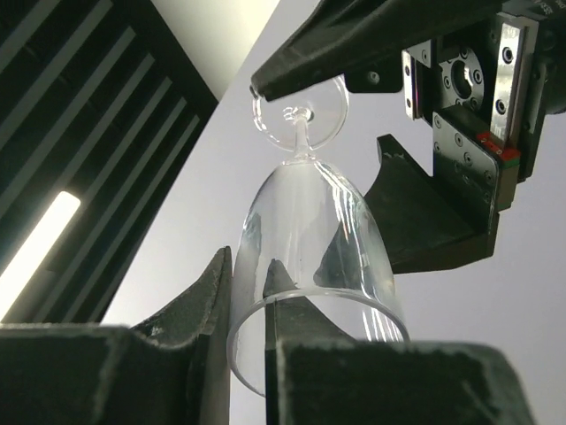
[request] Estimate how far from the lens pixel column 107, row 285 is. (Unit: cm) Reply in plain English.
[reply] Relative to the camera, pixel column 107, row 285 sits at a depth of 369.9 cm.
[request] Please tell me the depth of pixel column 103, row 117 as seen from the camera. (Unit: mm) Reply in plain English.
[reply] Relative to the camera, pixel column 103, row 117 sits at a depth of 3211 mm.
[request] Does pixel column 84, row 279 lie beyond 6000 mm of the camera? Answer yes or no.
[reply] No
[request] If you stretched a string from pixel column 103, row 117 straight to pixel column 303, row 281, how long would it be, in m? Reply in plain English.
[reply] The estimated distance from pixel column 303, row 281 to pixel column 103, row 117 is 3.573 m.
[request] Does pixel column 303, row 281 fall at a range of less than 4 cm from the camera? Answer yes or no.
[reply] No
